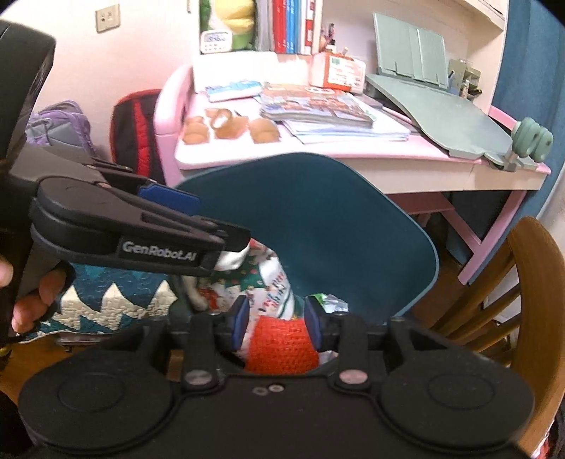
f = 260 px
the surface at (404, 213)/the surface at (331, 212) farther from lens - The surface at (331, 212)
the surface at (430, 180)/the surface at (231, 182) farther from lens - The surface at (430, 180)
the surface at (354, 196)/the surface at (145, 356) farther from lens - The surface at (354, 196)
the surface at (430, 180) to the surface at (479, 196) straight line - 31.2 in
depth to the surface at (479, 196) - 36.0 in
